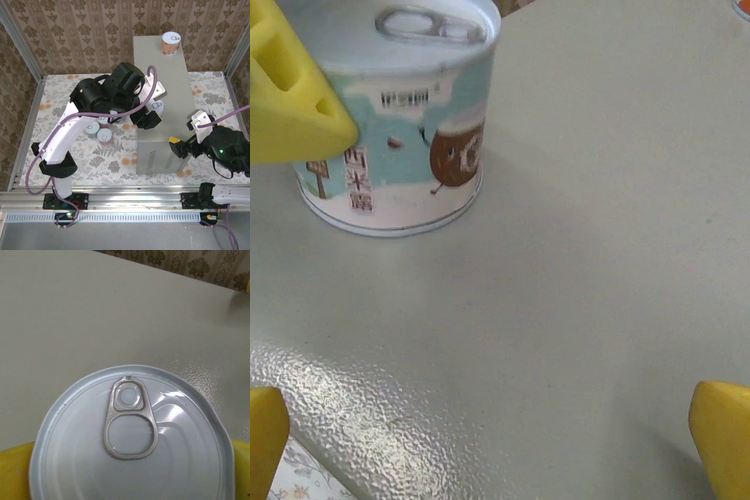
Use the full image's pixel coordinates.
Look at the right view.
Ignoring left-right and up-down, how far ahead of the fingers along the gripper's pointing direction is the teal-labelled tin near x=398, y=115?
I'd say 1.9 inches.
how far left-right is the teal-labelled tin near x=398, y=115 relative to the hand
Around 1.0 inches to the left.
